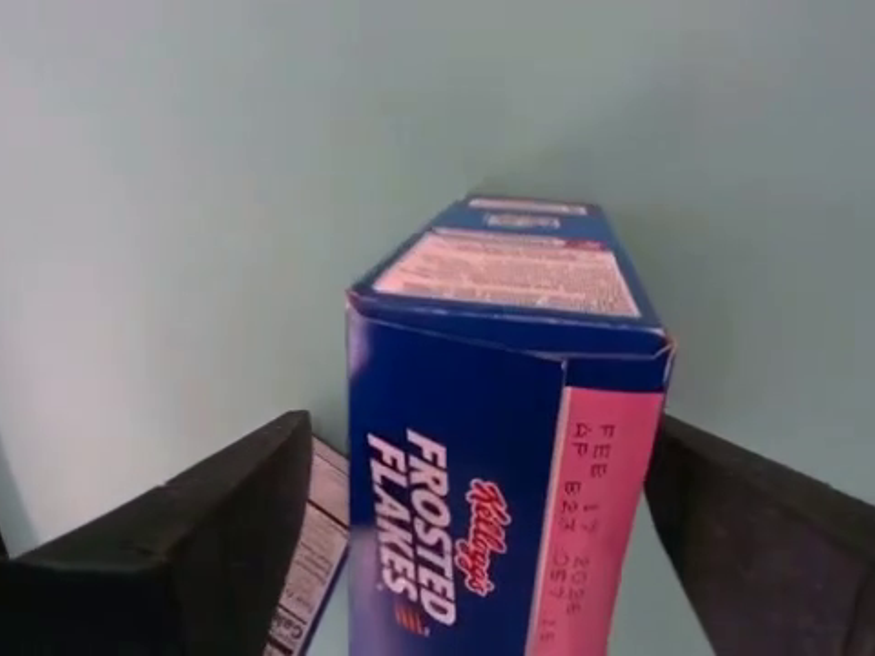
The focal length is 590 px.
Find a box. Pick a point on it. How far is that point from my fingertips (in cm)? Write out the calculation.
Where the fingertips would meet: at (477, 437), depth ~ 11.0 cm
Box: at (513, 345), depth ~ 7.3 cm
Forward = object depth - fingertip depth = 7.3 - 11.0 = -3.7 cm
Right of the fingertips ~ 0.1 cm
Down from the fingertips ~ -1.8 cm
Total distance = sqrt(forward**2 + right**2 + down**2) = sqrt((-3.7)**2 + 0.1**2 + (-1.8)**2) = 4.1 cm
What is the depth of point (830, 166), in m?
0.165
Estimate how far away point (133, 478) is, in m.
0.257
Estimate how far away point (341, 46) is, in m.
0.181
